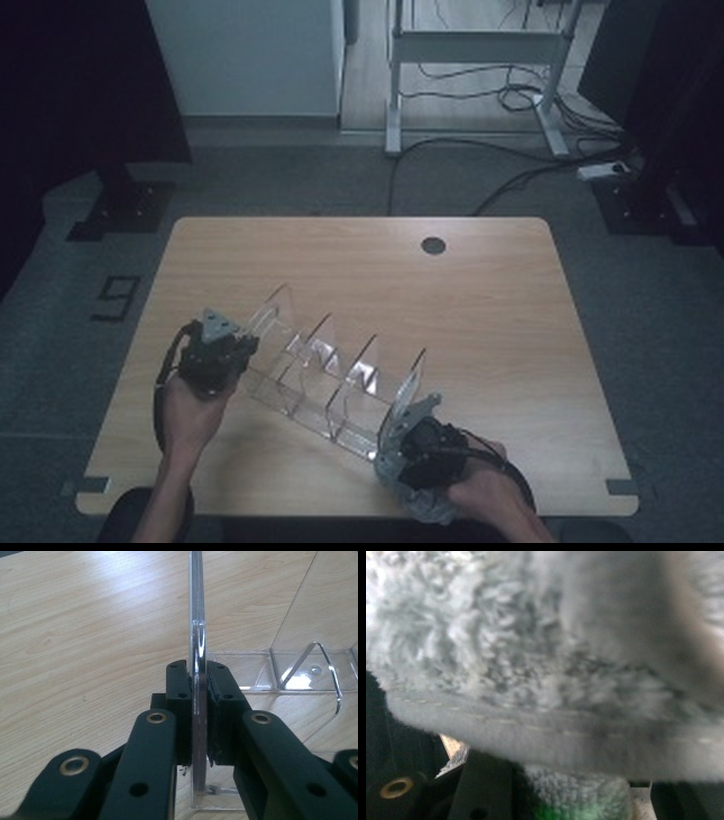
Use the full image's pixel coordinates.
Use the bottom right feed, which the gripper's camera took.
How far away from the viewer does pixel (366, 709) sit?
It's roughly 188 mm from the lens.

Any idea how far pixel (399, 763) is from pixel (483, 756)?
Around 150 mm.

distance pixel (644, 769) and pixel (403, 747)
Roughly 186 mm.

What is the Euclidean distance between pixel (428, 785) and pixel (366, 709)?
Looks like 161 mm.

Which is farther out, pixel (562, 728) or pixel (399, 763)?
Pixel (399, 763) is further away.

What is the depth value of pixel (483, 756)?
The camera is 70 mm from pixel (483, 756).

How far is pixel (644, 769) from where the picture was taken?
Somewhere near 58 mm.

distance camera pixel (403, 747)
Estimated at 187 mm.

